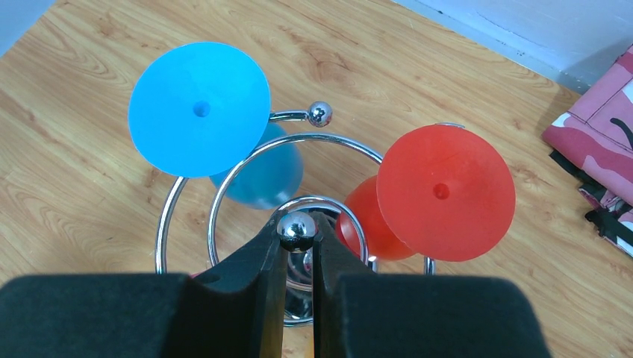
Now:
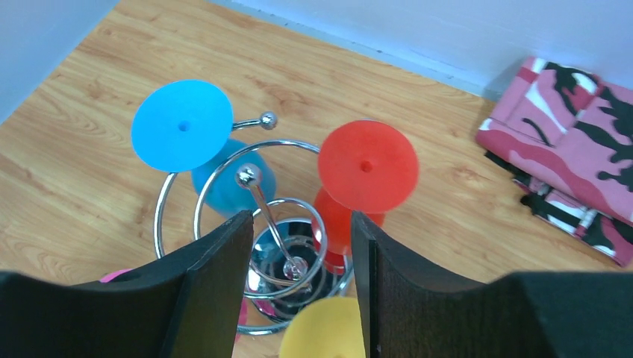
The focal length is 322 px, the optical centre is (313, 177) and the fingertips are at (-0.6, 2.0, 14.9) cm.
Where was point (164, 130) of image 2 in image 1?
[174, 115]
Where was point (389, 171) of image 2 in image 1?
[473, 201]
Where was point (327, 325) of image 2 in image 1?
out of view
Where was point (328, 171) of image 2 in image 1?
[390, 192]
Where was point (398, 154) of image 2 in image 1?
[486, 178]
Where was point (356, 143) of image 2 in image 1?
[430, 157]
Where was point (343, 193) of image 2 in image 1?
[407, 226]
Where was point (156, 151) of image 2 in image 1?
[162, 144]
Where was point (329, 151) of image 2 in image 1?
[393, 163]
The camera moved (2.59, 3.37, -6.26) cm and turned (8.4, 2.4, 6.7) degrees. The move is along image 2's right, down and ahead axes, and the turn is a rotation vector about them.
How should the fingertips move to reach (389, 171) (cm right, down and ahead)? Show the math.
Match in image 1: (473, 201)
Lens distortion: small
Without the rotation = (473, 201) rotated by (-8.4, -2.4, -6.7) degrees = (464, 230)
Shift in x = 464 - 389 = 75 px
Pixels from centre = 464 - 313 = 151 px
Depth = (focal length * move right - pixels from centre * move ahead) / shift = (322 * 2.59 - 151 * (-6.26)) / 75 = (833.98 - (-945.26)) / 75 = 1779.24 / 75 = 23.7 cm
Right of the camera = (x - centre x) * depth / focal length = (389 - 313) * 23.7 / 322 = 5.6 cm
Down from the camera = (y - centre y) * depth / focal length = (171 - 177) * 23.7 / 322 = -0.4 cm
Offset = (right, down, depth) - fingertips = (5.6, -0.4, 23.7) - (-0.6, 2.0, 14.9) = (6.2, -2.4, 8.8) cm
Between the fingers? no
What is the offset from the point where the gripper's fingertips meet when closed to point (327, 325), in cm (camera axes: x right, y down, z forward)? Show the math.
Match in image 1: out of view, so can't triangulate
Estimated depth ≈ 19.9 cm
Right of the camera = (x - centre x) * depth / focal length = (327 - 313) * 19.9 / 322 = 0.9 cm
Down from the camera = (y - centre y) * depth / focal length = (325 - 177) * 19.9 / 322 = 9.1 cm
Offset = (right, down, depth) - fingertips = (0.9, 9.1, 19.9) - (-0.6, 2.0, 14.9) = (1.5, 7.1, 5.0) cm
Between the fingers? no
